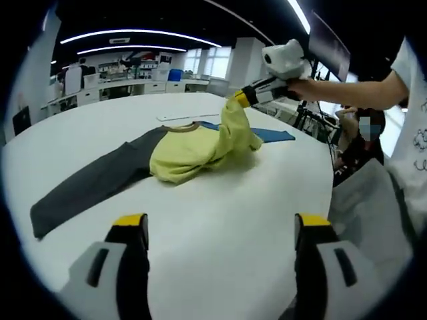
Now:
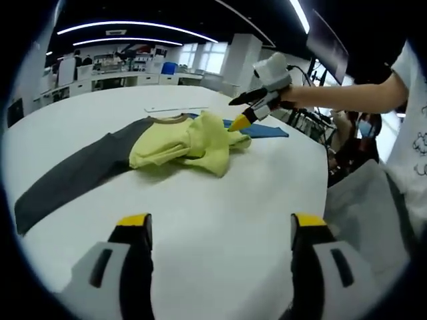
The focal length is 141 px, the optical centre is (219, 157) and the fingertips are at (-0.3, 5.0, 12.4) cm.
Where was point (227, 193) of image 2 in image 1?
[238, 197]
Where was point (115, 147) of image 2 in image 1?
[133, 155]
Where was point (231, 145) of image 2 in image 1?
[242, 150]
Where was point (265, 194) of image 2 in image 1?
[274, 195]
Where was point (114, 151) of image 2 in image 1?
[133, 159]
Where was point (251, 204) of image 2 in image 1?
[261, 205]
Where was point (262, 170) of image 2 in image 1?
[271, 173]
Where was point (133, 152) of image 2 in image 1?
[153, 159]
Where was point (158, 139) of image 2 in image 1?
[174, 146]
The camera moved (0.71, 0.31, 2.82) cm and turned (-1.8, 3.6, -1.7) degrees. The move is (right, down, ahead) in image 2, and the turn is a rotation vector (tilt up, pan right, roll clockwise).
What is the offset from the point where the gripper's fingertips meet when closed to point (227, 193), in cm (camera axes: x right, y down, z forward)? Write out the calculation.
Same point in image 1: (238, 197)
Lens distortion: small
Corrected for the turn = (238, 197) rotated by (1.8, -3.6, 1.7) degrees = (228, 192)
Parallax in x = 228 - 227 = 1 px, too small to triangulate
Depth ≈ 22.6 cm
Right of the camera ≈ 1.2 cm
Down from the camera ≈ 6.0 cm
From the fingertips = (right, down, depth) - fingertips = (1.2, 6.0, 22.6) - (-0.3, 5.0, 12.4) = (1.5, 1.0, 10.2) cm
Is that point where the fingertips would close? no
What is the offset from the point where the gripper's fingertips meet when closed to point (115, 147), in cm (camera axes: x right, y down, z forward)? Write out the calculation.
Same point in image 1: (133, 155)
Lens distortion: too large to triangulate
Depth ≈ 23.0 cm
Right of the camera ≈ -21.4 cm
Down from the camera ≈ -2.0 cm
From the fingertips = (right, down, depth) - fingertips = (-21.4, -2.0, 23.0) - (-0.3, 5.0, 12.4) = (-21.1, -7.0, 10.6) cm
Is that point where the fingertips would close? no
